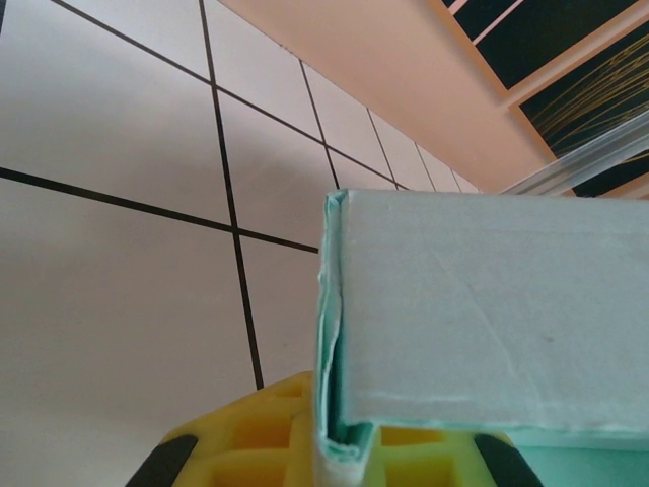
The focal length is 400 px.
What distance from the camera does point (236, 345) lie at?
0.538ft

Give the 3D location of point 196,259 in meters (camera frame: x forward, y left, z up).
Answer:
(0.169, 0.053, -0.006)

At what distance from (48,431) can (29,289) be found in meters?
0.04

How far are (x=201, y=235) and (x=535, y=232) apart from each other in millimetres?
139

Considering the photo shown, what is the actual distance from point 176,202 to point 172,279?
38mm

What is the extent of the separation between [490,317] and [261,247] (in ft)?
0.49

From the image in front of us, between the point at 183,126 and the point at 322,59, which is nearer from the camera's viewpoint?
the point at 183,126

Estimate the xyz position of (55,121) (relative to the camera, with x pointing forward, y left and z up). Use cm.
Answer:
(15.1, 10.1, 4.7)

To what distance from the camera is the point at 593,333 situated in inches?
2.47

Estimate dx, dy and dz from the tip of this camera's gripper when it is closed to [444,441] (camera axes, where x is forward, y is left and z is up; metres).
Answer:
(-0.032, -0.018, 0.004)

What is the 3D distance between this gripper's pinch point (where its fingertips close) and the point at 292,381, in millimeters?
13

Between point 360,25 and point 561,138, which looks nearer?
point 360,25

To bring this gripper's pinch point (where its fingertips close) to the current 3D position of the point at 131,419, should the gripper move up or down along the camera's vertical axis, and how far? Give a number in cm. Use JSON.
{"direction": "down", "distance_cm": 1.9}

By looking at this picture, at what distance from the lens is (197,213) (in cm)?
18.2

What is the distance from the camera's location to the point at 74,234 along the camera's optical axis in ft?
0.45

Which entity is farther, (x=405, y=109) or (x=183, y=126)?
(x=405, y=109)

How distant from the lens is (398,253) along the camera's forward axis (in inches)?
2.76

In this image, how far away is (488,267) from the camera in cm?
6.9

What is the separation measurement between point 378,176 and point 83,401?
0.29m

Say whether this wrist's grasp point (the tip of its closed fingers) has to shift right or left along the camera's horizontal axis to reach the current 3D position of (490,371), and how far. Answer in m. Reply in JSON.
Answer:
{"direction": "right", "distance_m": 0.023}

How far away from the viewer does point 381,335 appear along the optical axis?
6.1cm

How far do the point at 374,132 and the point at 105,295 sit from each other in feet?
1.07

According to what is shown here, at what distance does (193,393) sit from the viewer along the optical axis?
14.1 cm

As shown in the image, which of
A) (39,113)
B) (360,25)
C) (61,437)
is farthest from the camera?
(360,25)

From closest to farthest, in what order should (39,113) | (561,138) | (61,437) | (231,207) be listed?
1. (61,437)
2. (39,113)
3. (231,207)
4. (561,138)

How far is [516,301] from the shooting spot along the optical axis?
66mm

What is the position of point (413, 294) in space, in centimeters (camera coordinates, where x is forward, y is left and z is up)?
(6.5, -1.5, -0.8)
